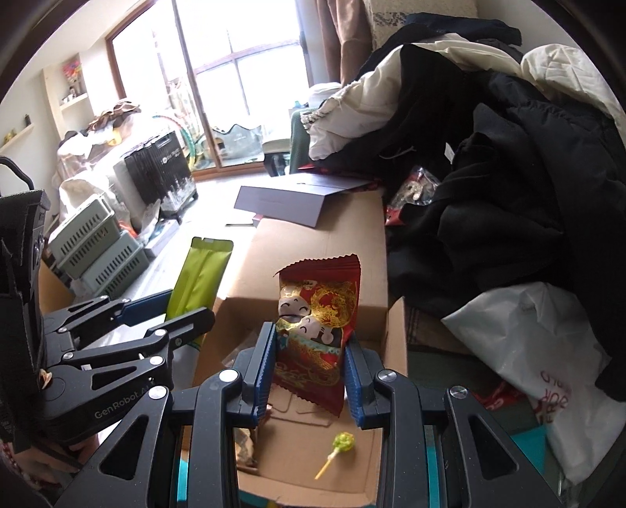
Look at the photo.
Can you tell whether the red snack packet located at (x=318, y=302) is broader than 20 mm? Write 1 for yes and 0 for no.

1

Calculate the distance from the red snack packet located at (x=318, y=302) to the white plastic bag located at (x=509, y=330). Give it in mm.

Around 226 mm.

What's the depth to the lollipop located at (x=344, y=441) (mm)?

The lollipop located at (x=344, y=441) sits about 228 mm away.

